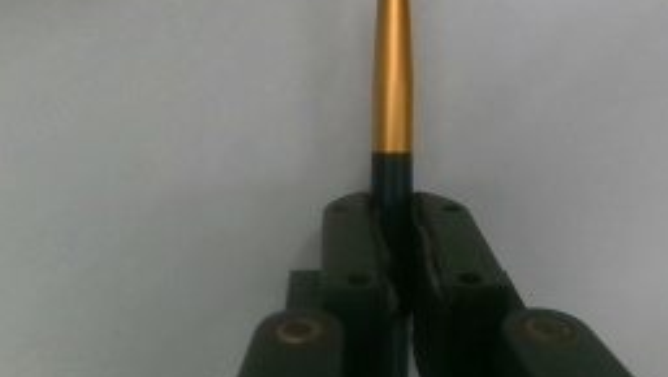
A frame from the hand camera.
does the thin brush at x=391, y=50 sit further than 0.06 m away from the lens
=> yes
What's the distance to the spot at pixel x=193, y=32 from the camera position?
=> Maybe 0.111 m.
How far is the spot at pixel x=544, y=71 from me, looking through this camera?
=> Estimated at 0.118 m.
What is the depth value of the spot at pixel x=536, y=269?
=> Somewhere near 0.119 m.
